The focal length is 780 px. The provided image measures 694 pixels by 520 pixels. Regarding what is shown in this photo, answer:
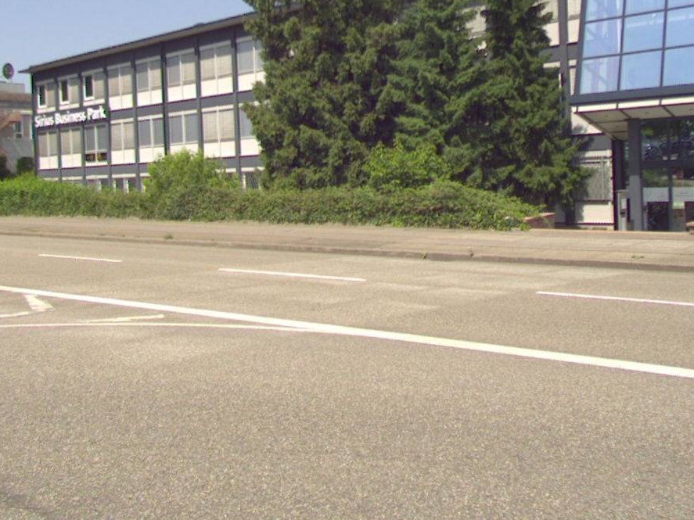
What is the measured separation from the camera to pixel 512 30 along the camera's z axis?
26367mm

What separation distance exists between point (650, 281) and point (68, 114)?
165 feet

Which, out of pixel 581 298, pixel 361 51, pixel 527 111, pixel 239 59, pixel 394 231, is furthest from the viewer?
pixel 239 59

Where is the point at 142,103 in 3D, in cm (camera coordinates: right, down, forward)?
(-1308, -966, 4873)

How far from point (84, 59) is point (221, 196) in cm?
3249

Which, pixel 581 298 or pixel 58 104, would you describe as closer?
pixel 581 298

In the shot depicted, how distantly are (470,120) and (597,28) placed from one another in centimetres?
828

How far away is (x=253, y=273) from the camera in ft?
45.9

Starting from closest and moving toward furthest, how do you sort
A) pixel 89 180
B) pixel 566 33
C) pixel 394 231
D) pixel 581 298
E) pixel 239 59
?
pixel 581 298 < pixel 394 231 < pixel 566 33 < pixel 239 59 < pixel 89 180

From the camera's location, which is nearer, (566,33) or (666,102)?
(666,102)

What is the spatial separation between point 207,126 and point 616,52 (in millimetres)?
26043

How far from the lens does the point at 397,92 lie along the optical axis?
24.9m

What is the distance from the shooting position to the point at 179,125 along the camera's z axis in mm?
46329

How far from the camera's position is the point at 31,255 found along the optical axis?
19.2 meters

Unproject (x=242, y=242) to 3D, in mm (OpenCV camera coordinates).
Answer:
(-2681, -434, 19980)

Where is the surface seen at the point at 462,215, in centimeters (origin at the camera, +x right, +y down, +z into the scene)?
(282, -106, 1903)

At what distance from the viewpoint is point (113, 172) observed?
5152 cm

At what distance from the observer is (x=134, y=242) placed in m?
21.5

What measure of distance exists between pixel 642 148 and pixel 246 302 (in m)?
16.4

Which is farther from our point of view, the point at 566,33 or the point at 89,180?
the point at 89,180

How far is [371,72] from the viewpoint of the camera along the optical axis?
27715 mm

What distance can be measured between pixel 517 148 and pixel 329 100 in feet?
22.6

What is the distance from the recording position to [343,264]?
1559cm
